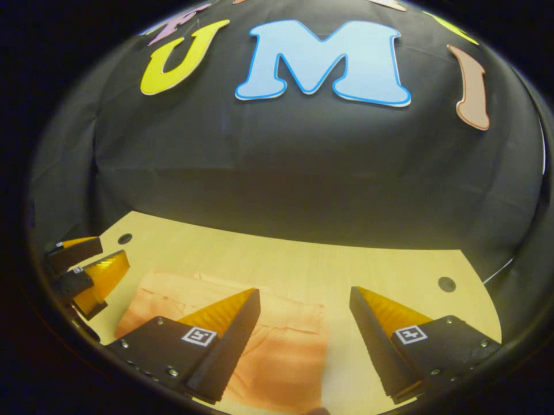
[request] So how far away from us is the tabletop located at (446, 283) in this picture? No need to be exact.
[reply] 23 cm
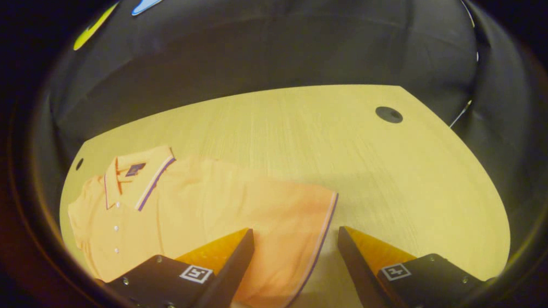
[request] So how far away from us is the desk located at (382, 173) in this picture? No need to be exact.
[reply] 16 cm
